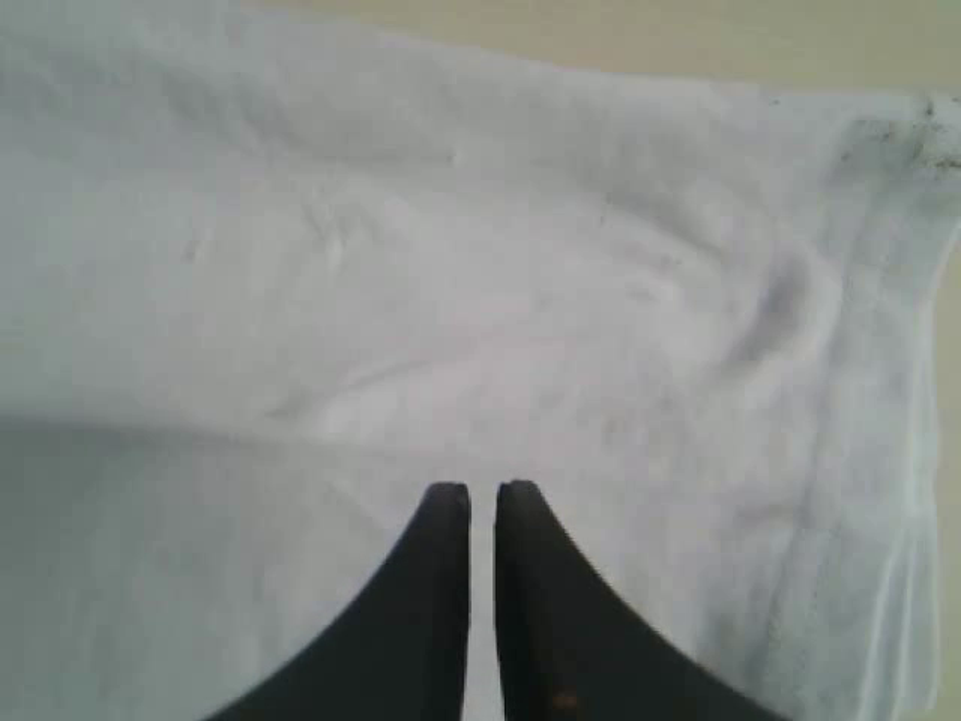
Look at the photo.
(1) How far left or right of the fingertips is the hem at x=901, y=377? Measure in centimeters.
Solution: right: 10.2
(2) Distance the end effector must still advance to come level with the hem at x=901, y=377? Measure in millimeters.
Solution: 65
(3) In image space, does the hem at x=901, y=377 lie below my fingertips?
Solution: no
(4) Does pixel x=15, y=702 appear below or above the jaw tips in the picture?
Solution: below
